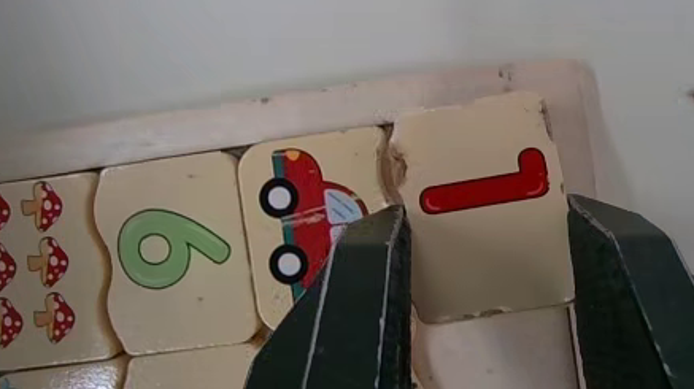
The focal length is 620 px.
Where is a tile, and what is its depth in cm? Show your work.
Pixel: (167, 213)
Edge pixels: (161, 161), (188, 346)
Span in pixels = √((188 − 161)² + (346 − 161)²) = 187 px
Actual span ≈ 3.5 cm
Distance from the camera = focal length × actual span / span in pixels = 620 × 3.5 / 187 = 11.6 cm
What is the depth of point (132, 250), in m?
0.116
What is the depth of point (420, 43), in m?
0.114
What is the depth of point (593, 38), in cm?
11.3
